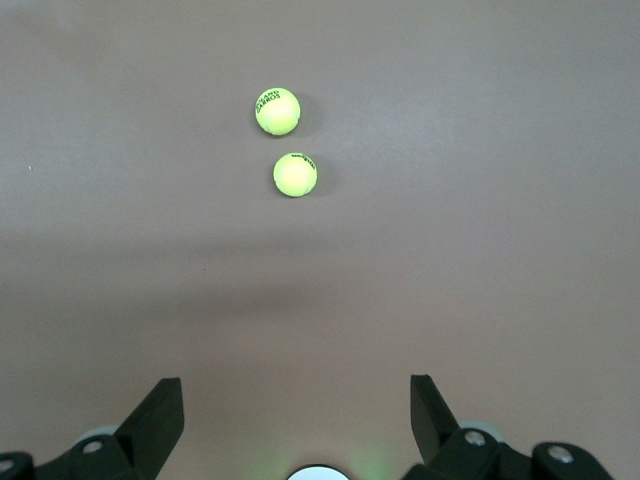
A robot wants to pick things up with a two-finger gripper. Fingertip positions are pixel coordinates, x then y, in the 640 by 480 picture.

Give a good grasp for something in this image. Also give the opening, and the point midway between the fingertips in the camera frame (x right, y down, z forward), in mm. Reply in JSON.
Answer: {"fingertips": [[258, 132], [299, 92]], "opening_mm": 88, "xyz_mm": [-67, -198, 594]}

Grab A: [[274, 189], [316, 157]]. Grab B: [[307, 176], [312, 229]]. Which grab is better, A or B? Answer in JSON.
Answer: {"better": "A", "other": "finger_hits_object"}

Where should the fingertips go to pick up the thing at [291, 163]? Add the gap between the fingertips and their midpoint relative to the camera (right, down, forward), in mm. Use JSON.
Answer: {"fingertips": [[295, 147], [296, 201]], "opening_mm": 84, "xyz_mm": [-42, -104, 609]}

